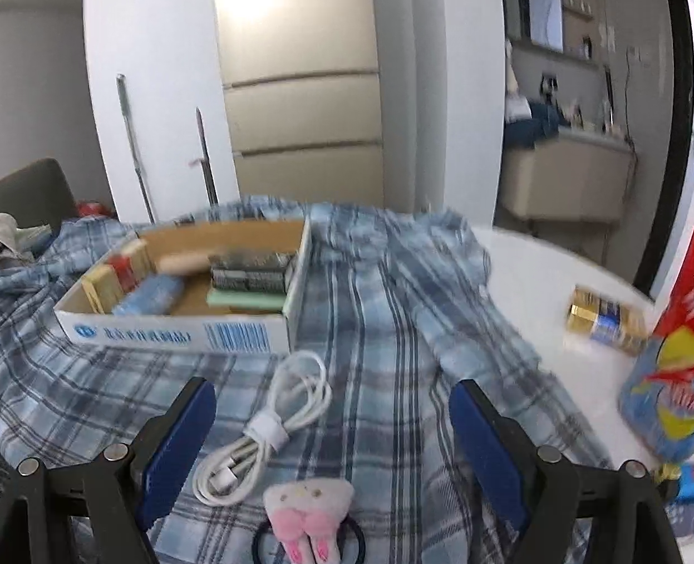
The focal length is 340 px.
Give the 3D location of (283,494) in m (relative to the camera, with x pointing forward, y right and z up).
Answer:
(0.141, -0.030, -0.103)

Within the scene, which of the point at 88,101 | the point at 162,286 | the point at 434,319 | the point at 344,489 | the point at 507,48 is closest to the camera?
the point at 344,489

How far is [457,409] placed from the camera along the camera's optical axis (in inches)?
4.09

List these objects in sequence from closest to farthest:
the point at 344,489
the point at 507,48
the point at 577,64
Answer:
the point at 344,489, the point at 507,48, the point at 577,64

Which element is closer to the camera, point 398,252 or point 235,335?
point 235,335

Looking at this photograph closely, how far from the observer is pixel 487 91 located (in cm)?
105.7

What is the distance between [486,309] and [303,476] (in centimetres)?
19.9

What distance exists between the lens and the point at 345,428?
19.2 centimetres

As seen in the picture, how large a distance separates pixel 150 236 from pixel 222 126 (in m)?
1.335

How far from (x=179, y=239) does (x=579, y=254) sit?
230.5cm

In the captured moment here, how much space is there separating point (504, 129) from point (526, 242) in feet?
3.313

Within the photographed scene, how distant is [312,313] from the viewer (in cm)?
30.3

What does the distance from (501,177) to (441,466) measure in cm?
145.0

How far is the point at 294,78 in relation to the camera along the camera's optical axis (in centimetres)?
95.9

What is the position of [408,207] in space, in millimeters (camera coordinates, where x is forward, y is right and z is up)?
(1779, 328, 395)

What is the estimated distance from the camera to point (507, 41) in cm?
96.7

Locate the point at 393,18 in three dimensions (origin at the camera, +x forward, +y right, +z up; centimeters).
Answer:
(124.7, 23.5, 123.7)

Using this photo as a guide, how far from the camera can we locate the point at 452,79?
40.91 inches

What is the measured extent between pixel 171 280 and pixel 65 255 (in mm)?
260

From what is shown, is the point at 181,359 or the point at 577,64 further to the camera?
the point at 577,64

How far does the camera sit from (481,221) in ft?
4.448

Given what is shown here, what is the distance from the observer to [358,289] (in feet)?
1.051

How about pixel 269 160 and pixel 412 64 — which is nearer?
pixel 269 160
